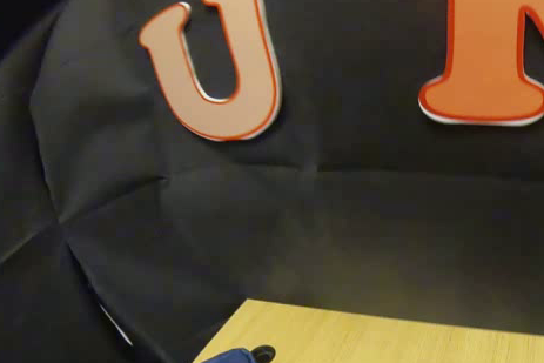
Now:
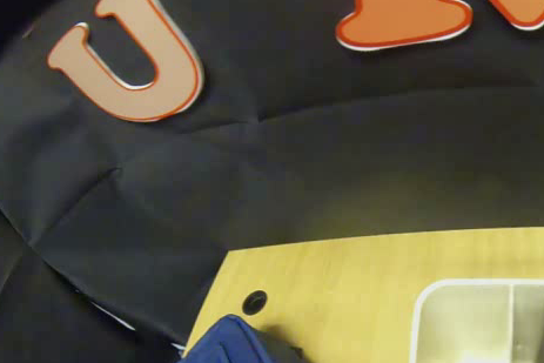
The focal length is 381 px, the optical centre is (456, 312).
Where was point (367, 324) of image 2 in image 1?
out of view
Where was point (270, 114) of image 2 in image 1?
[330, 167]
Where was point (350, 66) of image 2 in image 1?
[422, 134]
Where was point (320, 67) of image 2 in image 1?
[392, 128]
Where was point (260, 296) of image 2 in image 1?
[268, 351]
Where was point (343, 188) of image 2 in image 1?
[380, 261]
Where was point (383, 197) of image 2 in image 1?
[416, 279]
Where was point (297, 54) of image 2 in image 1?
[376, 113]
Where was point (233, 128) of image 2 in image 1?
[289, 172]
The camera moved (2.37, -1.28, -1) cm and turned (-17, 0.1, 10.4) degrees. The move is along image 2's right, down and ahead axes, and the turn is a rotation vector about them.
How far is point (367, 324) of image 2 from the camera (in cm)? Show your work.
In image 1: out of view, so can't triangulate
Depth ≈ 54.8 cm
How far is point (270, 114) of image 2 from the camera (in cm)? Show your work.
In image 1: (330, 167)
Lens distortion: too large to triangulate
Depth ≈ 34.4 cm
